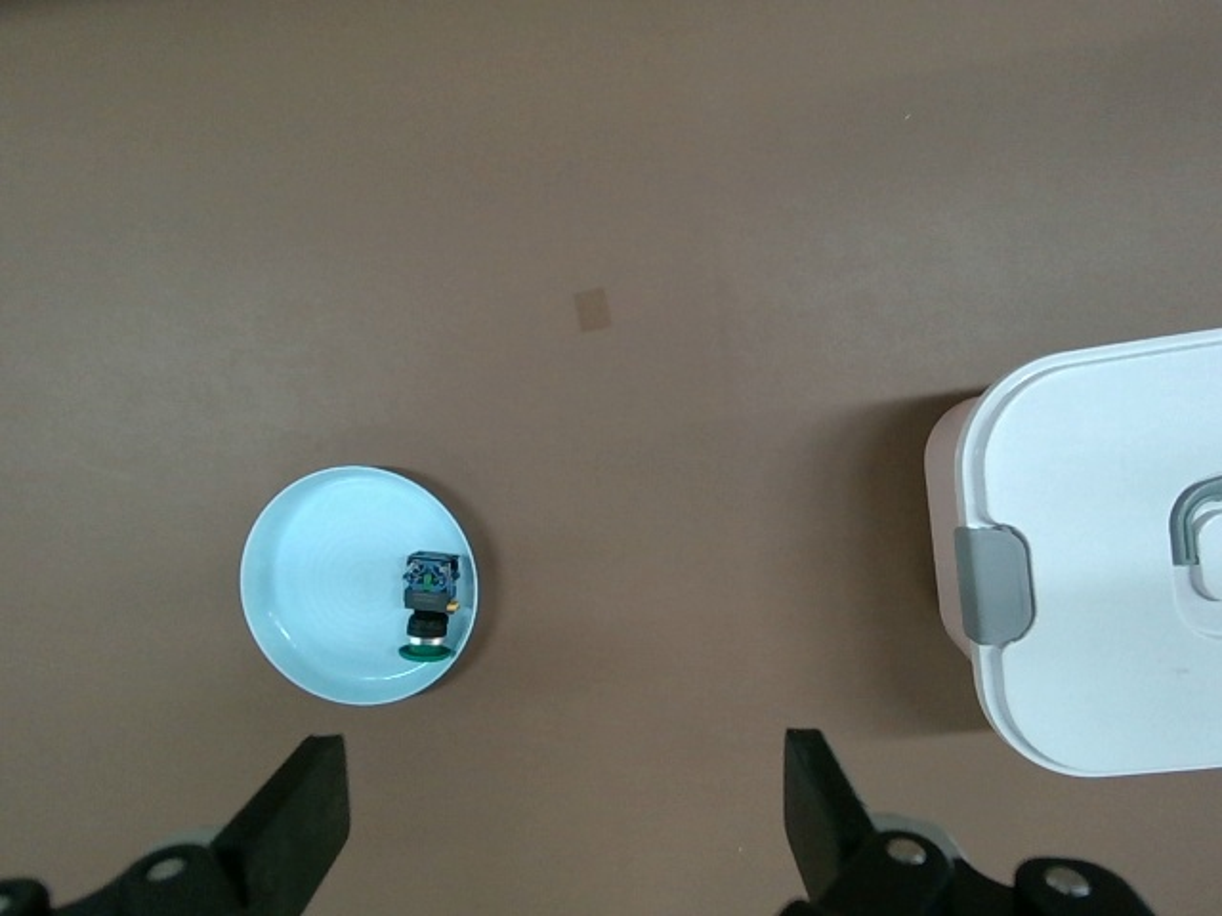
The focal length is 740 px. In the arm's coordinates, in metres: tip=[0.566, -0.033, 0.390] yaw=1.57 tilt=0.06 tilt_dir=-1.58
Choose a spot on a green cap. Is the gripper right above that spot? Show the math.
Green cap: pixel (426, 653)
Spot straight below the gripper: (638, 501)
Offset right in the picture ~ -0.156 m
Offset up in the picture ~ -0.107 m
Picture right, in the arm's axes = (cos(yaw), sin(yaw)) = (cos(1.57), sin(1.57)) = (0.001, 1.000)
Picture up, in the arm's axes = (-sin(yaw), cos(yaw)) = (-1.000, 0.001)
Move = offset right * picture right + offset up * picture up = -0.156 * (0.001, 1.000) + (-0.107) * (-1.000, 0.001) = (0.107, -0.156) m
Target = tip + move = (0.566, -0.033) + (0.107, -0.156) = (0.673, -0.189) m
Length of the move = sqrt(0.107**2 + (-0.156)**2) = 0.189 m
Lined up (within 0.02 m)? 0.189 >= 0.02, so no
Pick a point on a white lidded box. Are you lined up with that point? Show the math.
White lidded box: pixel (1098, 554)
Spot straight below the gripper: (638, 501)
Offset right in the picture ~ 0.251 m
Offset up in the picture ~ -0.010 m
Picture right, in the arm's axes = (cos(yaw), sin(yaw)) = (cos(1.57), sin(1.57)) = (0.001, 1.000)
Picture up, in the arm's axes = (-sin(yaw), cos(yaw)) = (-1.000, 0.001)
Move = offset right * picture right + offset up * picture up = 0.251 * (0.001, 1.000) + (-0.010) * (-1.000, 0.001) = (0.010, 0.251) m
Target = tip + move = (0.566, -0.033) + (0.010, 0.251) = (0.576, 0.218) m
Length of the move = sqrt(0.010**2 + 0.251**2) = 0.251 m
Lined up (within 0.02 m)? 0.251 >= 0.02, so no
